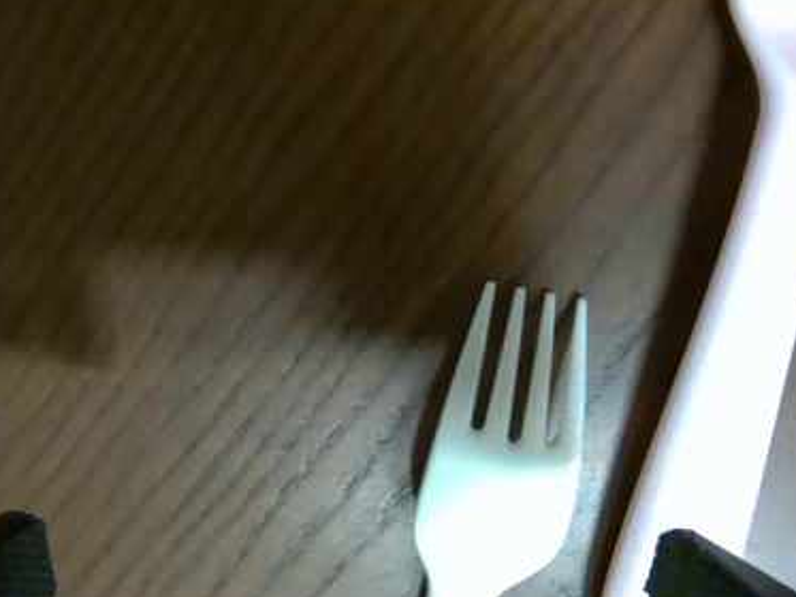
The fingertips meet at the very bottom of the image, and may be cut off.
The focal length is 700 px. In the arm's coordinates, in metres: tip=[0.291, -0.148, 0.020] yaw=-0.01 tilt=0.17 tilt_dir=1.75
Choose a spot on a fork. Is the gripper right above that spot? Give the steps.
Fork: pixel (500, 487)
Where the gripper would land: (349, 466)
Offset right in the picture ≈ 0.025 m
Offset up in the picture ≈ 0.002 m
Picture right, in the arm's axes = (cos(yaw), sin(yaw)) = (cos(-0.01), sin(-0.01)) = (1.000, -0.010)
Picture up, in the arm's axes = (-sin(yaw), cos(yaw)) = (0.010, 1.000)
Move = offset right × picture right + offset up × picture up = 0.025 × (1.000, -0.010) + 0.002 × (0.010, 1.000) = (0.025, 0.002) m
New position = tip + move = (0.291, -0.148) + (0.025, 0.002) = (0.316, -0.146) m
Distance to move = √(0.025² + 0.002²) = 0.025 m
Lined up (within 0.02 m)? 0.025 ≥ 0.02, so no
